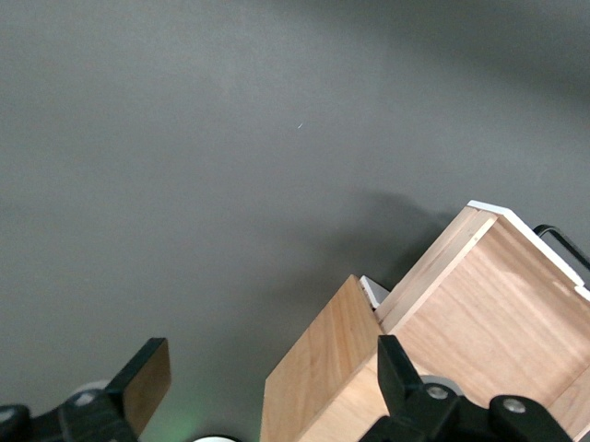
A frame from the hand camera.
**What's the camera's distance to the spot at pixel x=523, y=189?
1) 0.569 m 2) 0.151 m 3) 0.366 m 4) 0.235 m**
1

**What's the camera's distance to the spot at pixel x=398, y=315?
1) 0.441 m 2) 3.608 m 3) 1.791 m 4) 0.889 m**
1

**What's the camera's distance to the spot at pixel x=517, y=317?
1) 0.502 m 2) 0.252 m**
1

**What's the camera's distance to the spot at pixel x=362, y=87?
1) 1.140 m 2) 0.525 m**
2

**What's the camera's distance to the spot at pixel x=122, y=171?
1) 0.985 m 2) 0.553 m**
2

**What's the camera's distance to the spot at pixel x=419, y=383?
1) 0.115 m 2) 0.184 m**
1

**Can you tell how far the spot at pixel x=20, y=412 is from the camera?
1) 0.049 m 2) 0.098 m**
2

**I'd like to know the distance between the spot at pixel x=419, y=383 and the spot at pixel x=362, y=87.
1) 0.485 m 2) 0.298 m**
1

